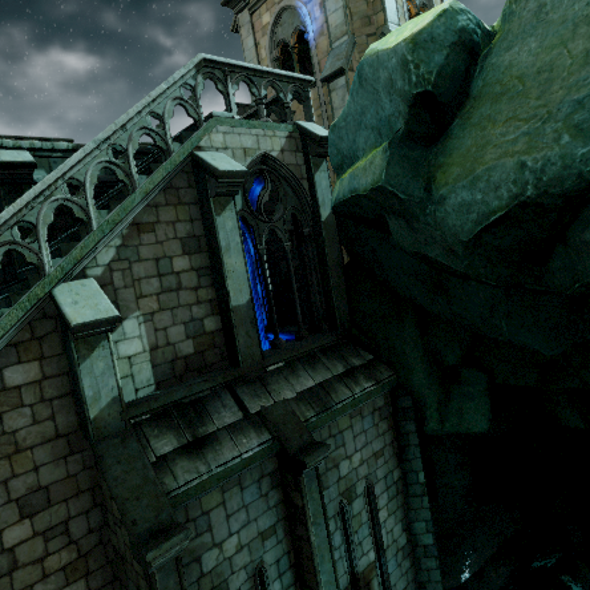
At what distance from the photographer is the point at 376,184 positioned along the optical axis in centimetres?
640

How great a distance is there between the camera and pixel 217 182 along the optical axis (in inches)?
320

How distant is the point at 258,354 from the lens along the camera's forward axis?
29.5 feet

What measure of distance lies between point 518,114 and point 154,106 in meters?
6.20

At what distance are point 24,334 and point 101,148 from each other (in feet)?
11.3

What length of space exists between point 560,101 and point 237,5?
15779 millimetres

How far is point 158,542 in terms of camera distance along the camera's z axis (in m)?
5.75

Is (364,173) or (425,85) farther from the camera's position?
(364,173)

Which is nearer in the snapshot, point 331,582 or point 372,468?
point 331,582

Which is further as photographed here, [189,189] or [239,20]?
[239,20]

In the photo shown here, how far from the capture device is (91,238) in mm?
6865

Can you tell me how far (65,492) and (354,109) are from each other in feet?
26.3

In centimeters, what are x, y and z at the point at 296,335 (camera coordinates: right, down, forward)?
(-1, 99, 1049)

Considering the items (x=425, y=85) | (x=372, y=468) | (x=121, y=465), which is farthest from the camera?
(x=372, y=468)

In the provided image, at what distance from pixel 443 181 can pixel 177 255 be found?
16.2 feet

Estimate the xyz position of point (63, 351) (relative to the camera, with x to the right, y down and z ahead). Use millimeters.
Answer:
(-3827, 923, 6625)

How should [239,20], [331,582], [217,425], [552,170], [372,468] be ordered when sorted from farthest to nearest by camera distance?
1. [239,20]
2. [372,468]
3. [331,582]
4. [217,425]
5. [552,170]

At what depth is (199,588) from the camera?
276 inches

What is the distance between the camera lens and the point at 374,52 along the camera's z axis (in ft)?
20.5

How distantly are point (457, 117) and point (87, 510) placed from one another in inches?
323

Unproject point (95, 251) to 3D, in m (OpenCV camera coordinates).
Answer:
(-3.49, -0.76, 7.05)

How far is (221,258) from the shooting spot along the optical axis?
8.45m

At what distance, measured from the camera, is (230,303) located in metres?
8.53
